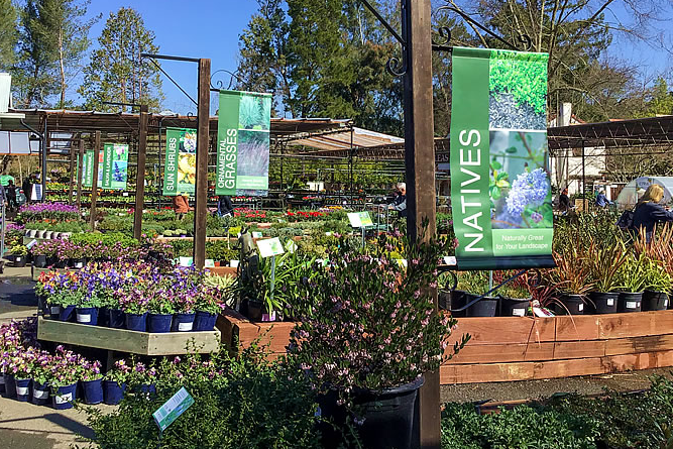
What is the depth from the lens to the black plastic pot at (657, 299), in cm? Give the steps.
Edge pixels: (642, 300), (669, 300)
Physical size across the view: about 25.5 cm
Size in the image = 669 - 642 = 27 px
Focal length: about 620 px
Distance = focal length * physical size / size in the image = 620 * 25.5 / 27 = 585.6 cm
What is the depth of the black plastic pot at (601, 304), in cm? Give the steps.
Edge pixels: (588, 302), (617, 302)
Physical size across the view: about 26.8 cm
Size in the image = 617 - 588 = 29 px
Distance = focal length * physical size / size in the image = 620 * 26.8 / 29 = 573.0 cm
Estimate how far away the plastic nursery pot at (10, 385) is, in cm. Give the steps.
Edge pixels: (10, 374), (10, 398)
Physical size across the view: about 19.5 cm
Size in the image = 398 - 374 = 24 px
Distance = focal length * physical size / size in the image = 620 * 19.5 / 24 = 503.8 cm
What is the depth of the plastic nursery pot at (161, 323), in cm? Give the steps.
Edge pixels: (147, 322), (172, 322)
Physical size across the view: about 19.8 cm
Size in the image = 172 - 147 = 25 px
Distance = focal length * physical size / size in the image = 620 * 19.8 / 25 = 491.0 cm
